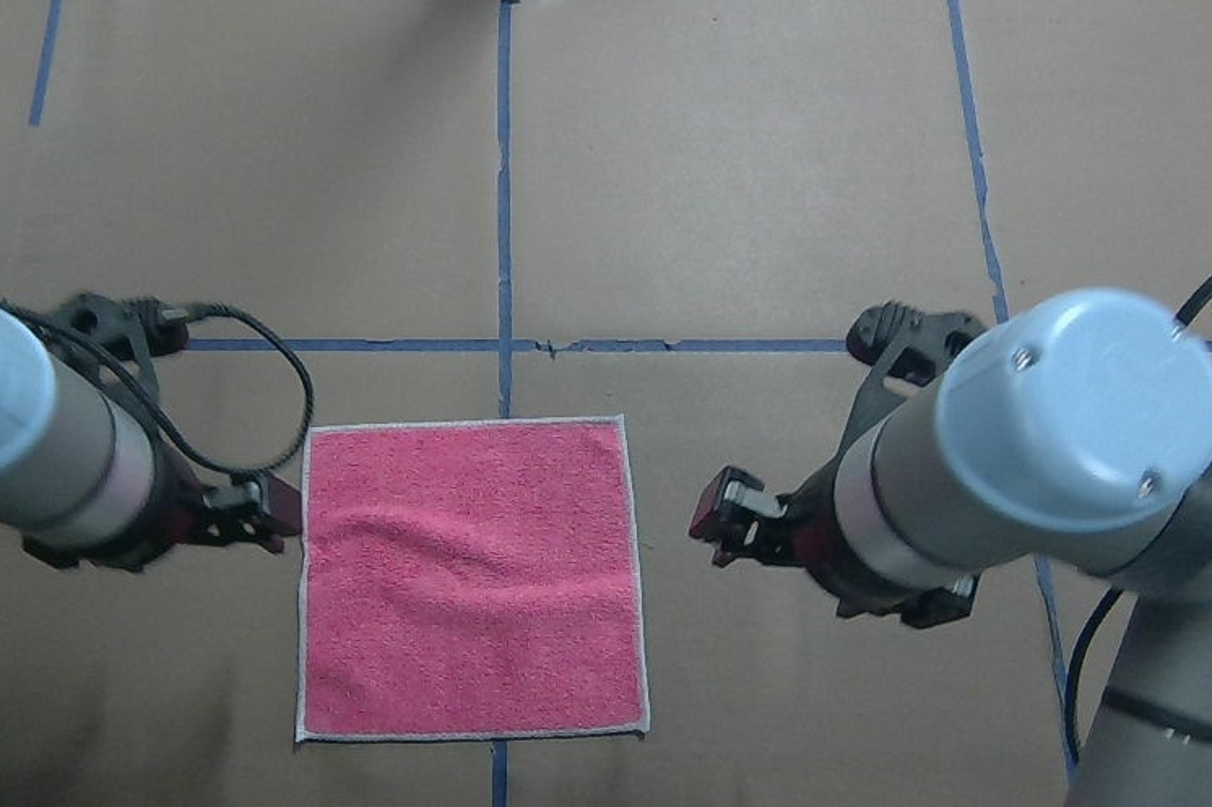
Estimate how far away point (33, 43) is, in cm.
99.4
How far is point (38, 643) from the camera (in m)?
0.816
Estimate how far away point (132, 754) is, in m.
0.786
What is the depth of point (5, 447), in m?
0.442
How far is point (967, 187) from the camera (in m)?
0.954
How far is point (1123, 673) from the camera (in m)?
0.414
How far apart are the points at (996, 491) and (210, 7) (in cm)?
89.1
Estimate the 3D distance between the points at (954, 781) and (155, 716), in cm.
55.7
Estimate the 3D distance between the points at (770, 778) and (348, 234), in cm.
53.8
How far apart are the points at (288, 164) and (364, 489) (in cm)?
30.3
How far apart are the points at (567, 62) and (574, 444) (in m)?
0.360
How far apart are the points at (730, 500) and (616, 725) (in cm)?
27.5
